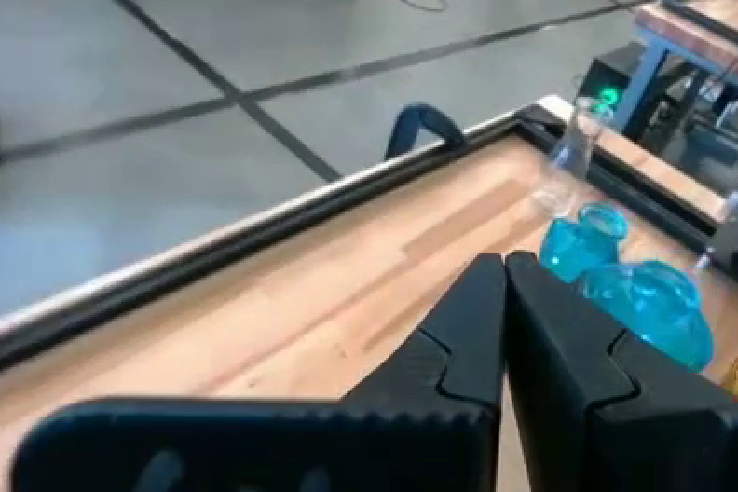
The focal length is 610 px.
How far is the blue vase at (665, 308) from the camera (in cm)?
28.4
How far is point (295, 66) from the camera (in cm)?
265.9
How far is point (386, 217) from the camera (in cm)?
65.4
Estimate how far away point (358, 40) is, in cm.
307.7
